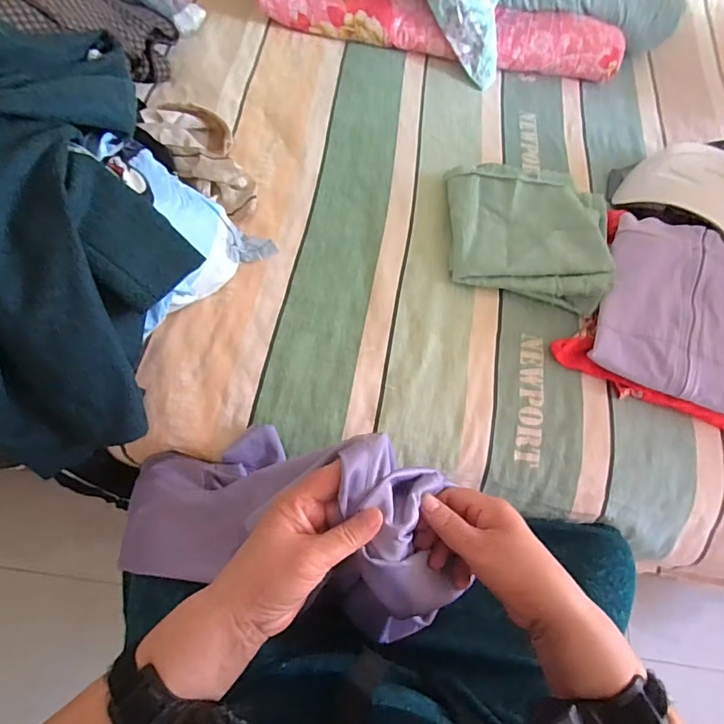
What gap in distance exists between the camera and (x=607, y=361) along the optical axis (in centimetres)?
67.5

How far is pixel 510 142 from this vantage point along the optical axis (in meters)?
0.932

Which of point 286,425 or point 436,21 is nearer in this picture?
point 286,425

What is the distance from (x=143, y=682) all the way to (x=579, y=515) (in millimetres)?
573

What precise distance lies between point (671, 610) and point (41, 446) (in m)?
1.373

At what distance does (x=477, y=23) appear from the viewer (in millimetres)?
941

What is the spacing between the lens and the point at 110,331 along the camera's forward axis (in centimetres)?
58.6

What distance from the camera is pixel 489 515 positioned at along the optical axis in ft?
1.174

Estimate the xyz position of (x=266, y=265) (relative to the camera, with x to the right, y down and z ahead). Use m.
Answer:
(-0.150, -0.149, 0.765)

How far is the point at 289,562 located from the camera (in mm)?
312

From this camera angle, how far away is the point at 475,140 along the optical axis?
0.930 meters

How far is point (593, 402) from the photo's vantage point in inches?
26.99

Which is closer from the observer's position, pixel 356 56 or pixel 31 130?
pixel 31 130

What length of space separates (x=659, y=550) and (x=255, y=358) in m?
0.655

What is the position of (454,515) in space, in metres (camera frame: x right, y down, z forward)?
(0.074, 0.123, 0.363)

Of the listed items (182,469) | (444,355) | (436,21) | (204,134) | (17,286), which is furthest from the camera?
(436,21)

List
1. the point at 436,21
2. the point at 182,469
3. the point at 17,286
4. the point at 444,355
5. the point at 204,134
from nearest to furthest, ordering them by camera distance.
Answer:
1. the point at 17,286
2. the point at 182,469
3. the point at 444,355
4. the point at 204,134
5. the point at 436,21

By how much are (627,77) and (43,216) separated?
1.131m

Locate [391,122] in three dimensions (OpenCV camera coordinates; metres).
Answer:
(0.057, -0.450, 0.931)

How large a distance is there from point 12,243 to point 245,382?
302 millimetres

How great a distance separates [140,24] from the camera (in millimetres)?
893

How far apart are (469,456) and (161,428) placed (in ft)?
1.403

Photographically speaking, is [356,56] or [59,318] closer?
[59,318]
